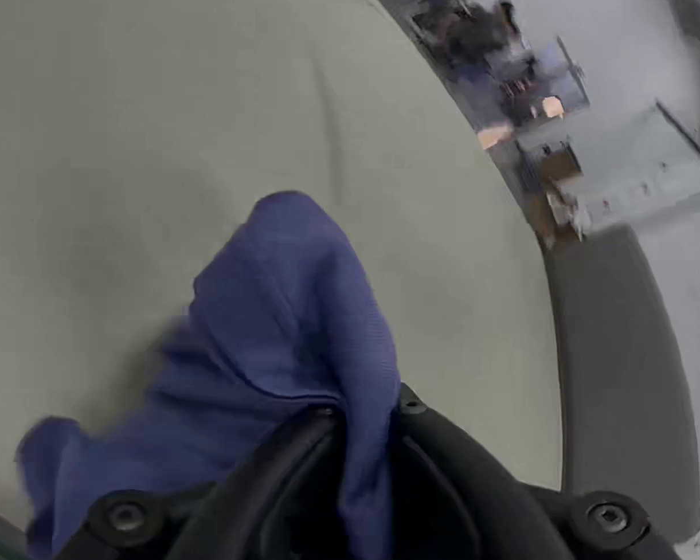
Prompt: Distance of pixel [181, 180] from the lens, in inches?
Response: 10.8 in

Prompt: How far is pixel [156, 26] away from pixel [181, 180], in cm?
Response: 23.3 cm

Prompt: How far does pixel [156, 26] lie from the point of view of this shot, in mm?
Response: 277 mm

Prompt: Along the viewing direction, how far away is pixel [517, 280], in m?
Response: 1.008 m

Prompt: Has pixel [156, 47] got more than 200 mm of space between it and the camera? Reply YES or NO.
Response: YES

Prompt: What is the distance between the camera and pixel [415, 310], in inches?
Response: 19.3 in

